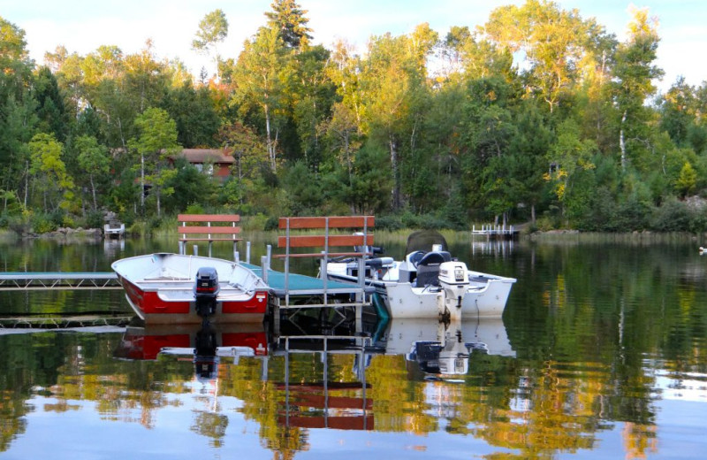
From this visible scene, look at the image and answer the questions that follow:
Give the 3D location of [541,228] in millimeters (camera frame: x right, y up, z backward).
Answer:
(13528, 95, -64625)

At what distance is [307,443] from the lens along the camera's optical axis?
9484mm

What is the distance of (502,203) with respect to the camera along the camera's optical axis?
65562 mm

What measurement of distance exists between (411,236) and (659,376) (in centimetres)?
1023

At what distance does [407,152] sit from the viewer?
235 feet

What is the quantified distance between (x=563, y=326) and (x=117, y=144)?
55750 millimetres

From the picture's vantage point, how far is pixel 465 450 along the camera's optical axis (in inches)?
362

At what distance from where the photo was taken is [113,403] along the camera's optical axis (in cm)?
1115

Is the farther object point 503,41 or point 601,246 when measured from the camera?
point 503,41

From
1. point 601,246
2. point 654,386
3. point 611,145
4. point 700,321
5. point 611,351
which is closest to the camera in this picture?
point 654,386

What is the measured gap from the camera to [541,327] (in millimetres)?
18219

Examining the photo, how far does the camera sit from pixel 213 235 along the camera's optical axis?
5609cm

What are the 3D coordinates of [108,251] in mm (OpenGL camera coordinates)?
(-11499, -1015, -42062)

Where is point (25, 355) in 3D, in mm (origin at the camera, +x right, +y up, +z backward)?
(-5367, -2044, -14664)

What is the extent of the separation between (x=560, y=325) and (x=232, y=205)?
50.1 m

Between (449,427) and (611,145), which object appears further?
(611,145)

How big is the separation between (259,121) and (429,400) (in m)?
67.2

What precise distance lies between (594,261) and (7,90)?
51.9m

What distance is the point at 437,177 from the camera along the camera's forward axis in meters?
70.7

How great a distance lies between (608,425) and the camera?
10250mm

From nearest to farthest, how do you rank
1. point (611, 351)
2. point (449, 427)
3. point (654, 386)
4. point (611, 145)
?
point (449, 427) → point (654, 386) → point (611, 351) → point (611, 145)

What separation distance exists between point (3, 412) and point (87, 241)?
45.7m

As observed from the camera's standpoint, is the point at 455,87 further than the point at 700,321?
Yes
